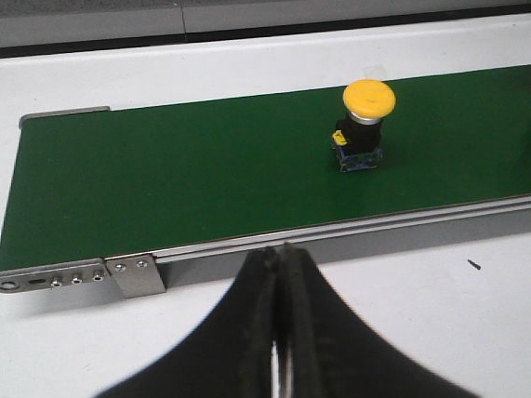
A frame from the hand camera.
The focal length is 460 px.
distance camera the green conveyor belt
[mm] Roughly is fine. about 374 mm
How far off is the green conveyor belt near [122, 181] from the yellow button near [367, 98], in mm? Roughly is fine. about 206 mm
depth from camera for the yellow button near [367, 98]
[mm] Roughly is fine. about 346 mm
